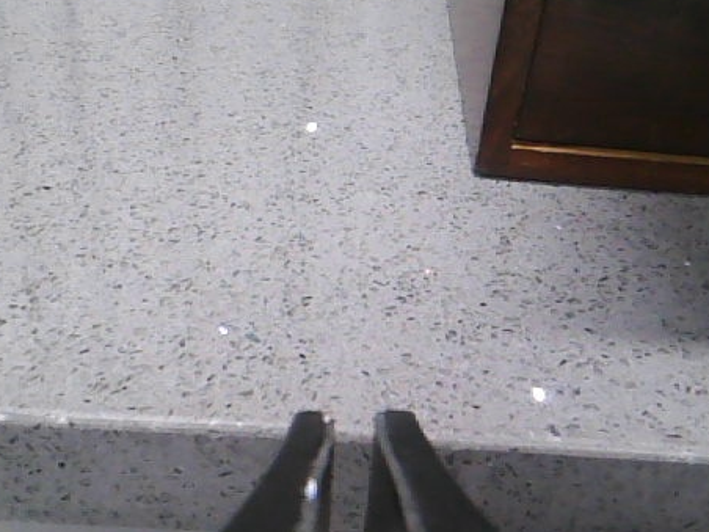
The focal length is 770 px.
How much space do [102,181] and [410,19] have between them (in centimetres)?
22.6

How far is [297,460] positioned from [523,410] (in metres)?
0.12

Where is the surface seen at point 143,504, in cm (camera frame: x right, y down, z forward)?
(-5.6, 6.3, 20.7)

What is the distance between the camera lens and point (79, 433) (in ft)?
0.63

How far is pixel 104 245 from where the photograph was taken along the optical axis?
24.5 cm

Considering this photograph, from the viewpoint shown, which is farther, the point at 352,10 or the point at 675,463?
the point at 352,10

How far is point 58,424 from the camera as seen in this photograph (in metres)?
0.19

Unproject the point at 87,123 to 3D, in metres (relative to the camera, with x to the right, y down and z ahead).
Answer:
(-0.107, -0.057, 0.310)

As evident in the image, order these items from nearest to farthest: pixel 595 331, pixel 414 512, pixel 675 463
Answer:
pixel 414 512 → pixel 675 463 → pixel 595 331

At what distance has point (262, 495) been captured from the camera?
8.7 centimetres

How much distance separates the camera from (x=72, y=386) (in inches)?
7.78

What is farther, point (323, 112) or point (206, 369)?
point (323, 112)

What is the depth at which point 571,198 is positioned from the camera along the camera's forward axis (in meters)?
0.28

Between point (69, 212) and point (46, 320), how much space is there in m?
0.06

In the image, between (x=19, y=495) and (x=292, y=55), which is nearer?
(x=19, y=495)

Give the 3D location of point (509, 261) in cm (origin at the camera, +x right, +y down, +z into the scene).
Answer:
(5.0, -0.2, 24.8)

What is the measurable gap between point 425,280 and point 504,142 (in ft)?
0.23

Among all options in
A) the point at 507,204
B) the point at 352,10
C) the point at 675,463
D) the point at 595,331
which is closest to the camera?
the point at 675,463

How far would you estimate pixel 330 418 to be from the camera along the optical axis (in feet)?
0.64

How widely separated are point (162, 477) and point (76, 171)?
128 millimetres

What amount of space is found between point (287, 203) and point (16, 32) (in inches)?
8.01

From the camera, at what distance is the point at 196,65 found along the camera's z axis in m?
0.36

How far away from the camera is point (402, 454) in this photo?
98mm
